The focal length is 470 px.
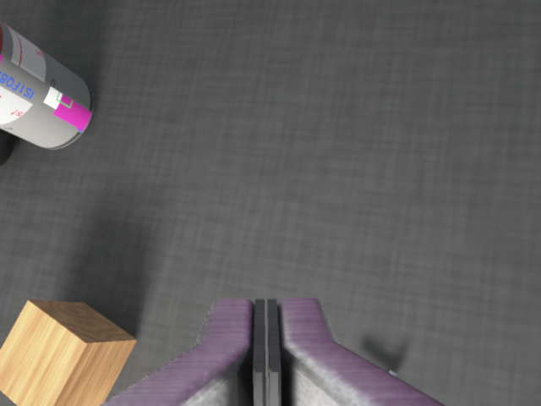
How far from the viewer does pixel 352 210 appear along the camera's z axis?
0.303 m

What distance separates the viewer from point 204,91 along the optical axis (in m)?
0.358

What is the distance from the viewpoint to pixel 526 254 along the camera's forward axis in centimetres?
26.7

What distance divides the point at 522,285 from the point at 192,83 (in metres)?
0.265

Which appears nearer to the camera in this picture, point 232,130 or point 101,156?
point 232,130

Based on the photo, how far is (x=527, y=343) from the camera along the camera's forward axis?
0.256 meters

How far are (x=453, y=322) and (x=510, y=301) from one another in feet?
0.108

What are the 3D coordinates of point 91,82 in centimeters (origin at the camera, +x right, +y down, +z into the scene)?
(-15.0, -10.1, 39.4)

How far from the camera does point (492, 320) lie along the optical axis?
0.264m

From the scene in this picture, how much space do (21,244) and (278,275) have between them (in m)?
0.217

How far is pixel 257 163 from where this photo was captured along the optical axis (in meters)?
0.331

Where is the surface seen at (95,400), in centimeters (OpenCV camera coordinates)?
(-11.6, 13.1, 31.1)

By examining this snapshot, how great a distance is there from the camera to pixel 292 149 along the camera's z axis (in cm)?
32.5

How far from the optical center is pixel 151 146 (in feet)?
1.184

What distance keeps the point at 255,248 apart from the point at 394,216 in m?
0.093

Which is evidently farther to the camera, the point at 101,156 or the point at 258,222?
the point at 101,156

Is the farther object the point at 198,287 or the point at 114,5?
the point at 114,5
